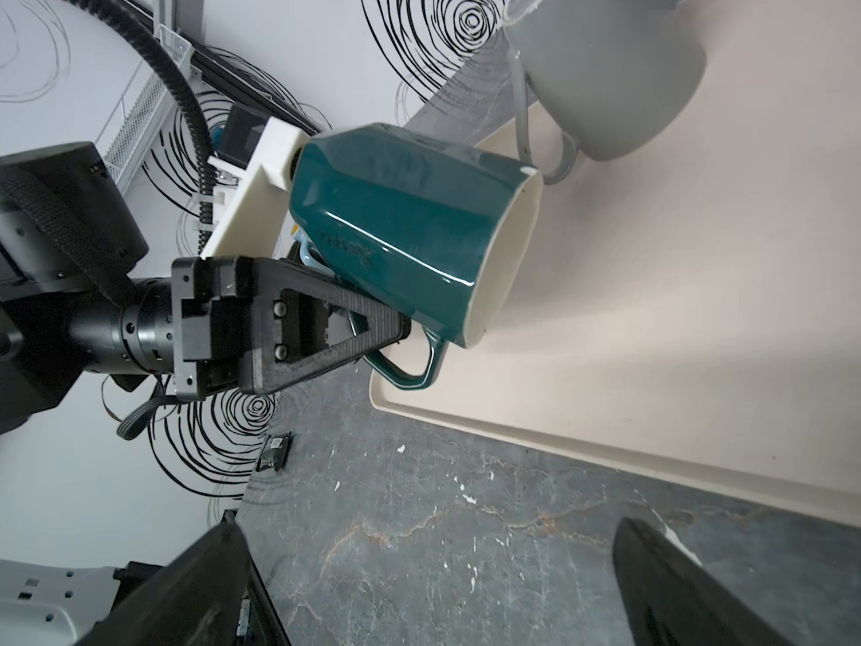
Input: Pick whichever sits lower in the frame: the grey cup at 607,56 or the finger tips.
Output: The finger tips are lower in the frame.
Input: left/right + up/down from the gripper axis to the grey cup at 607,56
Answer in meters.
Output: In gripper coordinates, pointing the fingers straight at the grey cup at 607,56 calls for a shift of 0.093 meters to the right and 0.115 meters up.
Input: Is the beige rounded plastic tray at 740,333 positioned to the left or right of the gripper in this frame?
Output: It's right for the beige rounded plastic tray at 740,333.
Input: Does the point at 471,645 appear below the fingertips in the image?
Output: Yep.
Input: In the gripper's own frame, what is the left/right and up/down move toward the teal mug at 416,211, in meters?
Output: To center the teal mug at 416,211 on the tool axis, the gripper moves 0.007 meters to the left and 0.055 meters up.
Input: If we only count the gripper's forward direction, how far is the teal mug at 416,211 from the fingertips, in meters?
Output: Something like 0.096 meters.
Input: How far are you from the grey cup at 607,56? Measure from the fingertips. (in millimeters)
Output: My estimate: 234 millimeters.
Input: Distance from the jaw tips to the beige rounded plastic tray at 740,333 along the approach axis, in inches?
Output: The beige rounded plastic tray at 740,333 is 3.1 inches ahead.
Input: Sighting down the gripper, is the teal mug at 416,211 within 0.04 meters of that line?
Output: Nope.
